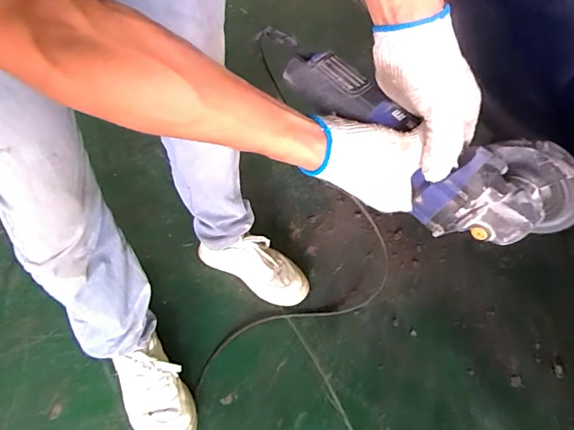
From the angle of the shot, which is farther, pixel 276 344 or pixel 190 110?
pixel 276 344

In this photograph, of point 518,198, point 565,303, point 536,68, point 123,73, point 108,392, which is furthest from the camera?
point 565,303

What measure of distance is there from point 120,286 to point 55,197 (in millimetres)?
232

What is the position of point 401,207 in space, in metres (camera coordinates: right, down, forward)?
(0.109, -0.008, 0.417)

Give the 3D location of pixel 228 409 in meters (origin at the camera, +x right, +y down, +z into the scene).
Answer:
(-0.106, 0.348, 0.774)

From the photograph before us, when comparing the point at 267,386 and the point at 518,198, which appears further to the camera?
the point at 267,386

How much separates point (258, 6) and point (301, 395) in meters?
1.76

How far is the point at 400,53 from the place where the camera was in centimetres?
34.9

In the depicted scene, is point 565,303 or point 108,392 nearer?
point 108,392

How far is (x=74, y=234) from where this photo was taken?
1.571 feet

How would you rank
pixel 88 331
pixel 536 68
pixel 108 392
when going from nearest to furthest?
pixel 536 68 < pixel 88 331 < pixel 108 392

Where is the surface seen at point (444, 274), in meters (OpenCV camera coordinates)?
(0.344, 0.128, 0.957)

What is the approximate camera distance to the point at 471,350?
2.785ft

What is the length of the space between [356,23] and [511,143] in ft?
6.05

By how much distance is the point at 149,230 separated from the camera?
3.624 ft

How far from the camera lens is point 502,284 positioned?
3.105ft

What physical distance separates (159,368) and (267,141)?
537 mm

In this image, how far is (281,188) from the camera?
109.3 centimetres

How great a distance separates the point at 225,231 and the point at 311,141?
51.1cm

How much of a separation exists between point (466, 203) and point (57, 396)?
765mm

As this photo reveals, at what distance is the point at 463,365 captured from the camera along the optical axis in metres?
0.83

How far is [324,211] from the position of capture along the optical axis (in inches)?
41.80

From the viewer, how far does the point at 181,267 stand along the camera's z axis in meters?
0.97
